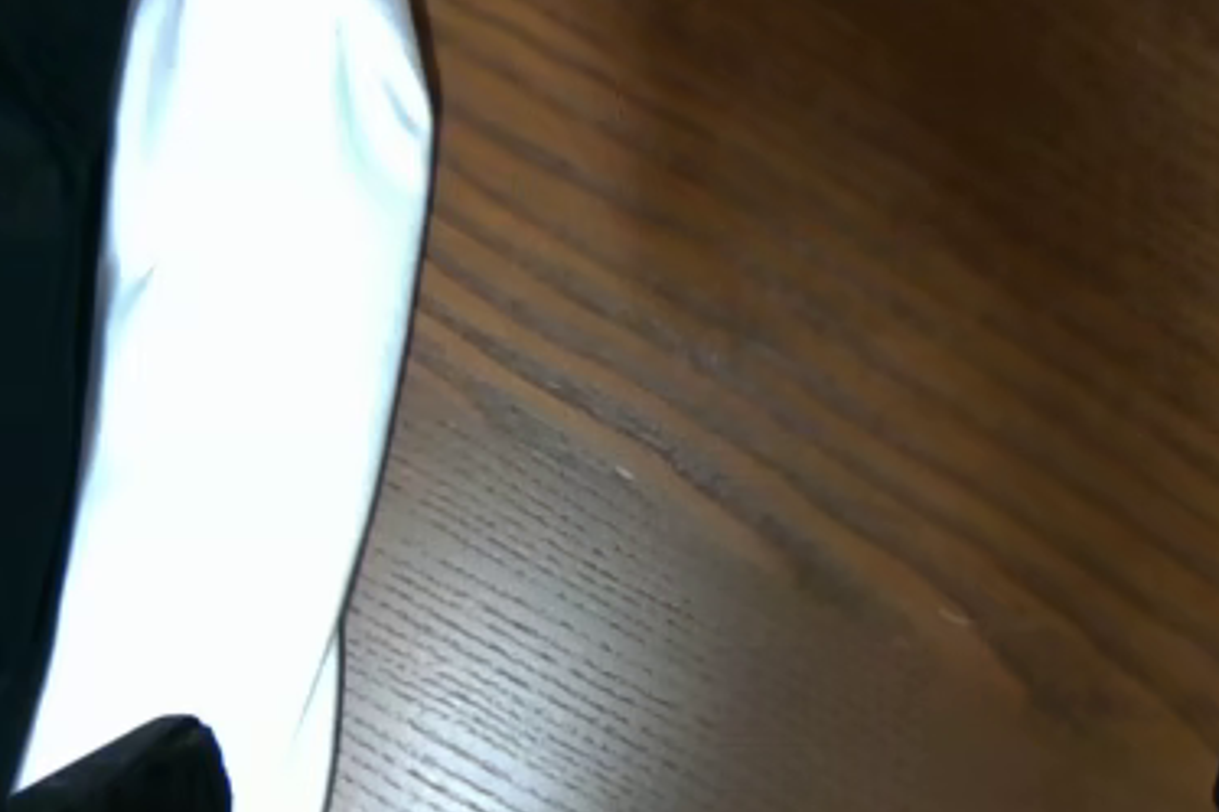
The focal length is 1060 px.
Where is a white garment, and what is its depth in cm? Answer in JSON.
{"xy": [275, 105], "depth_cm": 21.0}
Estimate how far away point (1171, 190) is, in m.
0.226
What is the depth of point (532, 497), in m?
0.230
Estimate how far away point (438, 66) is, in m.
0.219
